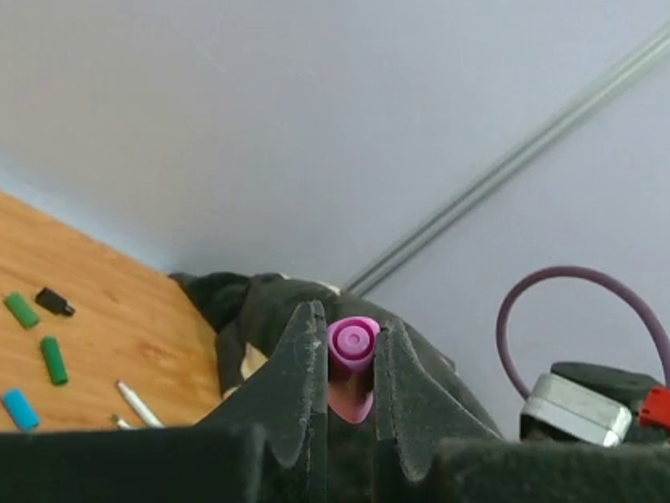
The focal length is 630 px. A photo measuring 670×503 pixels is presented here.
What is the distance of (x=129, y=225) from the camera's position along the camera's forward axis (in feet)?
2.478

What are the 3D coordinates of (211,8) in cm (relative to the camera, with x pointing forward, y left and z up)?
(61.6, 12.1, 23.7)

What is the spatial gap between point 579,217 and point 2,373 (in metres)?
0.777

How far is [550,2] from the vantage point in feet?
2.665

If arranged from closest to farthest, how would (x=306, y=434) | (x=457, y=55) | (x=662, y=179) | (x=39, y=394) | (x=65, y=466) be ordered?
(x=65, y=466), (x=306, y=434), (x=39, y=394), (x=457, y=55), (x=662, y=179)

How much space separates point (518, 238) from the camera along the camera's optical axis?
96.2cm

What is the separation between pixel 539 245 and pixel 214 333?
0.495m

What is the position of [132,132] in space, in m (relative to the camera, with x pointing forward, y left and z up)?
(0.671, 0.214, 0.126)

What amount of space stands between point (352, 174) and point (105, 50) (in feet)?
1.237

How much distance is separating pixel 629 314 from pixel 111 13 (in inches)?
28.55

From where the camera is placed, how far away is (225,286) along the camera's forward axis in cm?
82.0

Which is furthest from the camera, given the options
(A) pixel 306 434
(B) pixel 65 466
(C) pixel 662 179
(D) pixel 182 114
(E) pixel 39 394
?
(C) pixel 662 179

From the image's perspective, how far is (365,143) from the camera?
845mm

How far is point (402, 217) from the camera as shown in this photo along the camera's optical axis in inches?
39.28

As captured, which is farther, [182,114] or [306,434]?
[182,114]

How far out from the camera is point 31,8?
21.38 inches

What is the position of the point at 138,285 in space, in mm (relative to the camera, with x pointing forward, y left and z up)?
(728, 225, -39)

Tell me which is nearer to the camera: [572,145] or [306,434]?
[306,434]

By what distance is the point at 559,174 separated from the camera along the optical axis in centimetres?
96.7

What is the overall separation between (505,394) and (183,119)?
0.567 meters

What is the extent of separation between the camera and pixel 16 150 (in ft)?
2.051

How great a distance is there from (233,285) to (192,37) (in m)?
0.319

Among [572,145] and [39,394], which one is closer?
[39,394]
